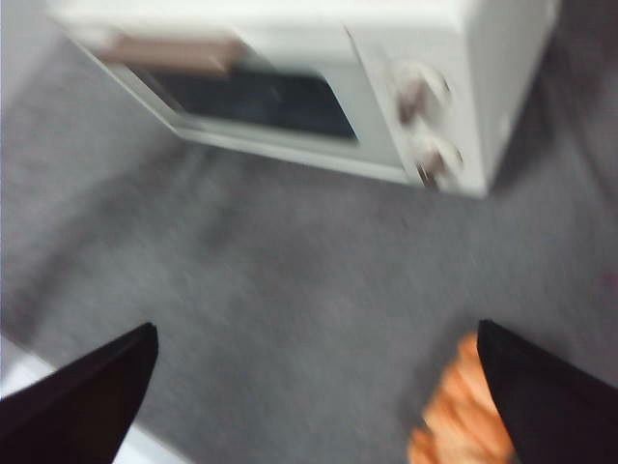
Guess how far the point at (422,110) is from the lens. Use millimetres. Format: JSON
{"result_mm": 266}
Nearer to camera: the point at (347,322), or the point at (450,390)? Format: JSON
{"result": "point at (450,390)"}
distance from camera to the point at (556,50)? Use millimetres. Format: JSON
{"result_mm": 400}
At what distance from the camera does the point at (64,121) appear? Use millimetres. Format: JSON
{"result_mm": 675}
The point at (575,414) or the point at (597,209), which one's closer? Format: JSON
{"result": "point at (575,414)"}
